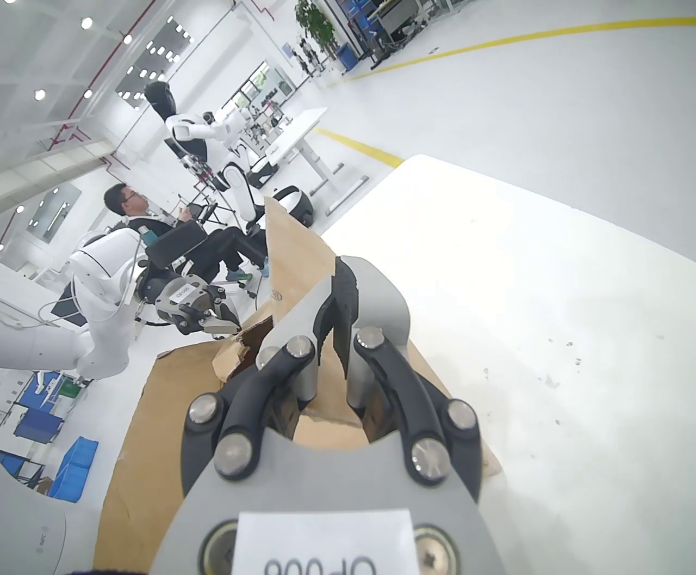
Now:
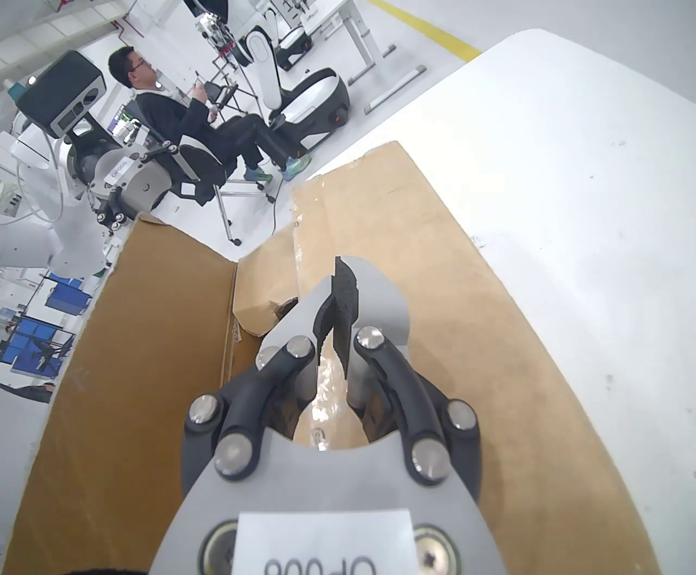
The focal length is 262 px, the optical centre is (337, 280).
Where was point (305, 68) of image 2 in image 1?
[273, 187]
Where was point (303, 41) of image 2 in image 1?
[270, 165]
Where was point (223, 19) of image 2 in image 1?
[203, 159]
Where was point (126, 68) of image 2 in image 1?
[120, 200]
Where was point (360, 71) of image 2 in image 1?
[318, 185]
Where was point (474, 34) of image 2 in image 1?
[400, 148]
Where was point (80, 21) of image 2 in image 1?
[70, 158]
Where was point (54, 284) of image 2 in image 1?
[24, 410]
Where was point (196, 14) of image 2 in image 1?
[180, 156]
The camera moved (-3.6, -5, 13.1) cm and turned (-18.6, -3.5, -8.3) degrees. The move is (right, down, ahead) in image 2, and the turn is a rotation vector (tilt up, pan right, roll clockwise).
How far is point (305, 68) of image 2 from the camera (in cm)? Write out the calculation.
Match in image 1: (273, 187)
Lens distortion: too large to triangulate
Depth ≈ 312.2 cm
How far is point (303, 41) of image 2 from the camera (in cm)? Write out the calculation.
Match in image 1: (270, 165)
Lens distortion: too large to triangulate
Depth ≈ 330.0 cm
